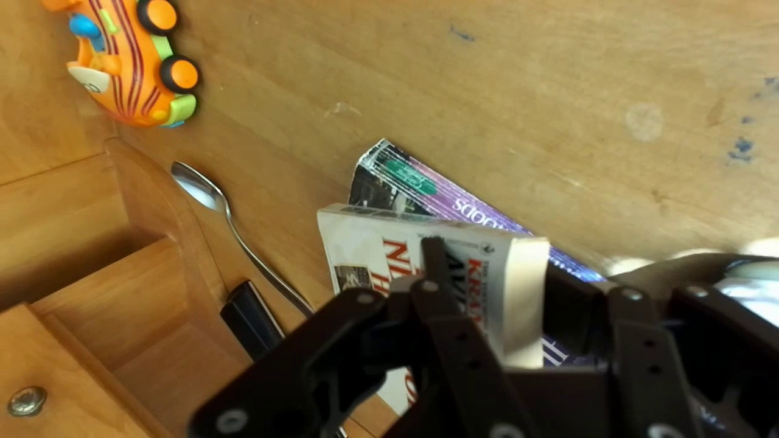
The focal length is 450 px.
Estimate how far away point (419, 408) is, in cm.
8.6
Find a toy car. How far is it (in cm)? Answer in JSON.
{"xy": [131, 61], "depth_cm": 32.9}
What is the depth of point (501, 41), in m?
0.212
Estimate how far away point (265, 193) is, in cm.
38.3
